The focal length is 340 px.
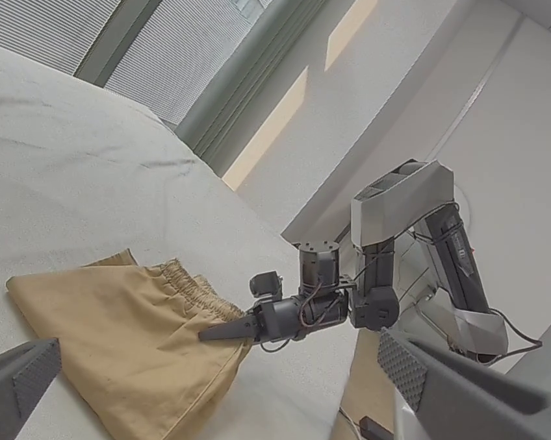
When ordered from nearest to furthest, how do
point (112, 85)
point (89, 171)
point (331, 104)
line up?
point (89, 171) → point (112, 85) → point (331, 104)

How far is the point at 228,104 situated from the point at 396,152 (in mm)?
1471

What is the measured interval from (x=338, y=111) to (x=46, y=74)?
69.10 inches

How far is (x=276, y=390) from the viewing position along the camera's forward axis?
0.55 m

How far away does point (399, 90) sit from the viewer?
7.074 ft

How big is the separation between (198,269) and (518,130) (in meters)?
3.00

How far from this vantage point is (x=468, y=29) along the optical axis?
2.56m

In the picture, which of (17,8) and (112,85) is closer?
(17,8)

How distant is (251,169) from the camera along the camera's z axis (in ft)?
7.60

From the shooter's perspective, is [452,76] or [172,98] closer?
[172,98]

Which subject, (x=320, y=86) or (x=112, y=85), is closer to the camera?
(x=112, y=85)

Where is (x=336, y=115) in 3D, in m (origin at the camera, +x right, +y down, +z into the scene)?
(0.415, -0.678, 2.172)

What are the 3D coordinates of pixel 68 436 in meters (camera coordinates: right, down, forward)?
(-0.178, 0.208, 0.248)

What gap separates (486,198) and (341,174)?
128.5 cm

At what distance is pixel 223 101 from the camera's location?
6.750ft

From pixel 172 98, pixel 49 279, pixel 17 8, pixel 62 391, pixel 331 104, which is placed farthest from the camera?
pixel 331 104

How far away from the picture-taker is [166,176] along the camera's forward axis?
1.00 metres

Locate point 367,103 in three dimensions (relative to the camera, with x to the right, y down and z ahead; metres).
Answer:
(0.618, -0.743, 2.116)

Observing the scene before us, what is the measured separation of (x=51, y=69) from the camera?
101.7cm

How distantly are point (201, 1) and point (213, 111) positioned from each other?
71.8cm

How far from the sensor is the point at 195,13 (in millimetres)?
1513

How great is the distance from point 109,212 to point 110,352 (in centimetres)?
34.4

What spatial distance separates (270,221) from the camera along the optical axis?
2293 millimetres
